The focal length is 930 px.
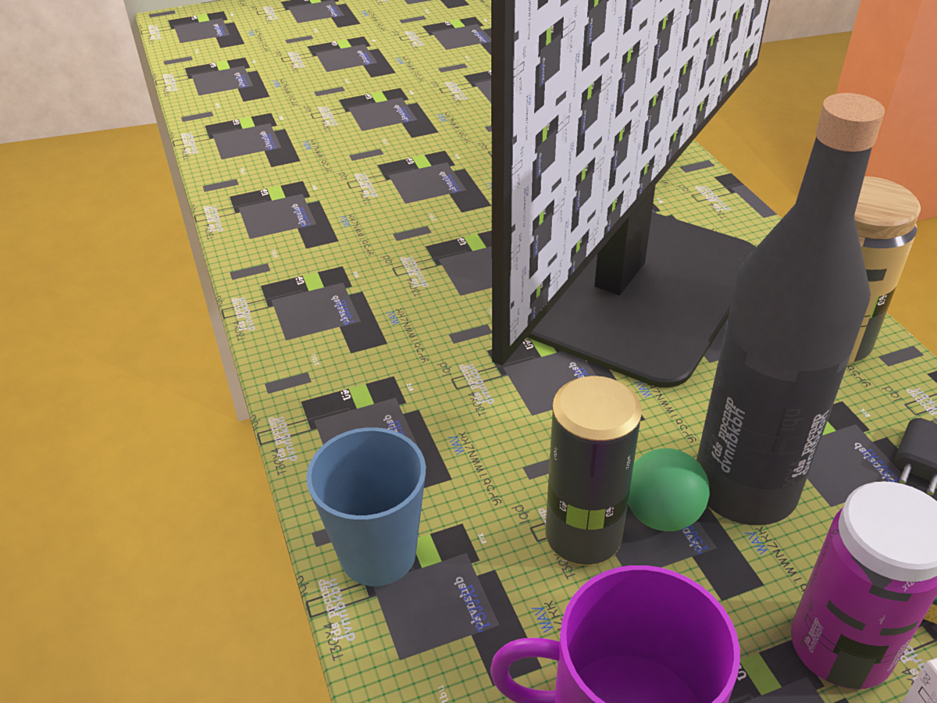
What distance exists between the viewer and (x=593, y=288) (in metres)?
0.833

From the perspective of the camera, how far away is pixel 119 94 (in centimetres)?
273.5

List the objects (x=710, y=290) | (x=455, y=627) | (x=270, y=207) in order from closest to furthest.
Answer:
(x=455, y=627) → (x=710, y=290) → (x=270, y=207)

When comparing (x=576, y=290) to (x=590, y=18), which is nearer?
(x=590, y=18)

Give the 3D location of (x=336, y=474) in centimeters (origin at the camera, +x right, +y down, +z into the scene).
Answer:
(-8.7, 8.1, 61.4)

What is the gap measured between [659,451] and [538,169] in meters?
0.214

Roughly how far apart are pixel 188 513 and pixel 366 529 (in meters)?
1.266

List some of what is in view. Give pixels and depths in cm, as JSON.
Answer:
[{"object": "charger", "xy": [919, 452], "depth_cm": 67.3}, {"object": "ball", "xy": [668, 490], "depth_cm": 61.3}]

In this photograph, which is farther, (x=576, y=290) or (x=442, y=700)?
(x=576, y=290)

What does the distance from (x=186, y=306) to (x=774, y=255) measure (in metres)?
1.844

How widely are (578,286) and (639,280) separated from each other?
2.17 inches

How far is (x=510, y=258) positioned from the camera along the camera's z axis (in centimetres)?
56.2

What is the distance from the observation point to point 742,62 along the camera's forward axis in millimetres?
869

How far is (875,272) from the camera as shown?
699 mm

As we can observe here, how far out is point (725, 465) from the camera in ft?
2.059

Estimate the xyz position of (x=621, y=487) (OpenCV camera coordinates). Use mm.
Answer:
(95, 85, 579)

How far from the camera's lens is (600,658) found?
574 mm

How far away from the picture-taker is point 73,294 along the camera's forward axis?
2215 mm
